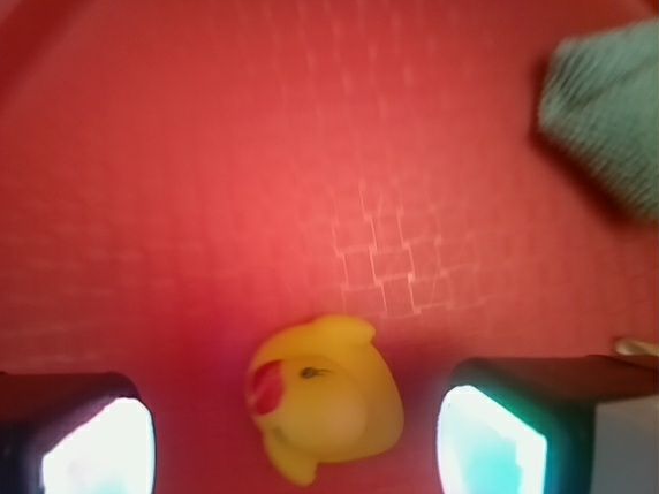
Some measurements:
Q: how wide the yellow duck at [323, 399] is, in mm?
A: I'd say 32 millimeters.
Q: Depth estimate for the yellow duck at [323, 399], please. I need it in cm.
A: That's 7.9 centimeters.
